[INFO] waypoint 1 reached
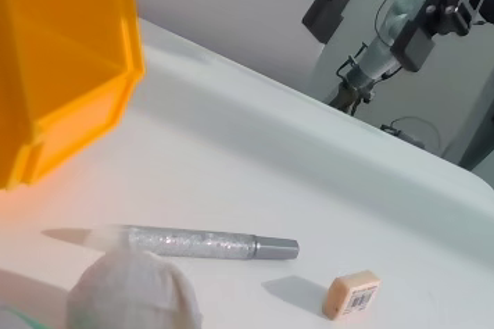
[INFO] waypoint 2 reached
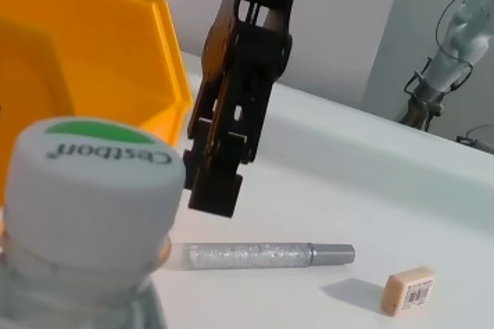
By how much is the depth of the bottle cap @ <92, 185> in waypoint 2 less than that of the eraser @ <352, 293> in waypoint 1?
317mm
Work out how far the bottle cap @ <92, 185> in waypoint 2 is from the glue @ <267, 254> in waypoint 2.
351mm
